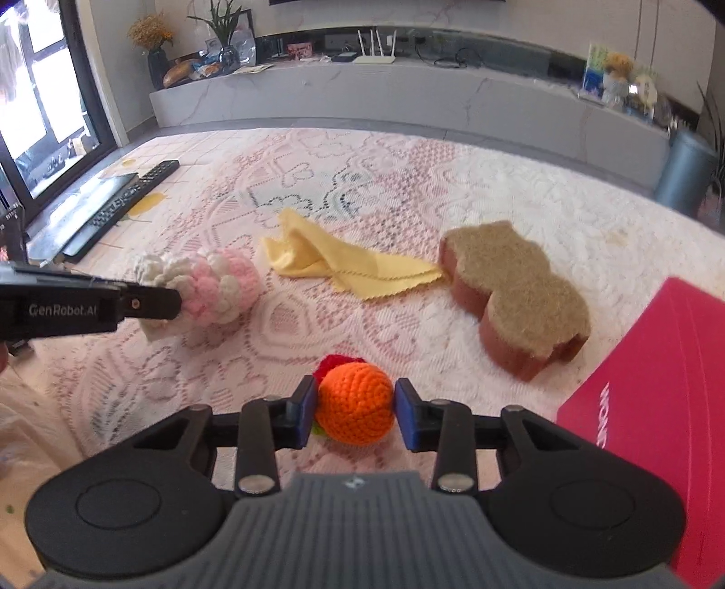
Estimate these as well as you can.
Is there a black remote in this image?
Answer:
yep
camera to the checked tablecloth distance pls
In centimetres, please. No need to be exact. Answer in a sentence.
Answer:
I don't see any checked tablecloth in this image.
57 cm: is the point at x=421, y=51 farther than that from the camera?
Answer:
yep
Is a crumpled yellow cloth in the frame?
Answer:
yep
camera to the orange crocheted ball distance pls
In centimetres, please. No need to be exact. Answer in a sentence.
Answer:
From where the picture was taken, the orange crocheted ball is about 12 cm away.
At which pixel can you see the brown sponge, and how far away, in centimetres?
Answer:
x=514, y=295, 19 cm
Check if the point at x=411, y=88 is closer to camera than the point at x=592, y=197.
Answer:
nope
